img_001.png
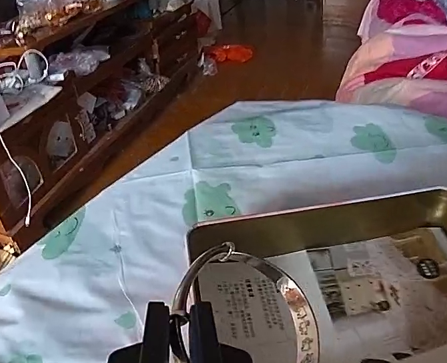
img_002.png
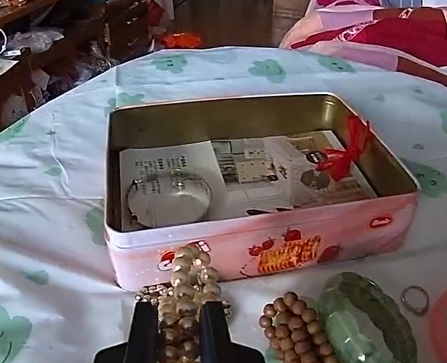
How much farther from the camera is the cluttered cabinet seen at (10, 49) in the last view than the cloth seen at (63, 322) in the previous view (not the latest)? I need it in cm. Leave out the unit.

93.7

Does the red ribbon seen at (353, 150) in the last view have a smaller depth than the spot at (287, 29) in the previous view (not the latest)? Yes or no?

yes

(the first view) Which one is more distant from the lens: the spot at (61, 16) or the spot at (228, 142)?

spot at (61, 16)

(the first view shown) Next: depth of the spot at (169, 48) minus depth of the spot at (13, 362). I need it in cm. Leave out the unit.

159.5

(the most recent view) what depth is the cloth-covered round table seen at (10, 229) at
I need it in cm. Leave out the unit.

25.8

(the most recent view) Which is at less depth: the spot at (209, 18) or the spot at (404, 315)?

spot at (404, 315)

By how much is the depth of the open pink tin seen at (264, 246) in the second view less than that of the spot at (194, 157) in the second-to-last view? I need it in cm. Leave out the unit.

14.5

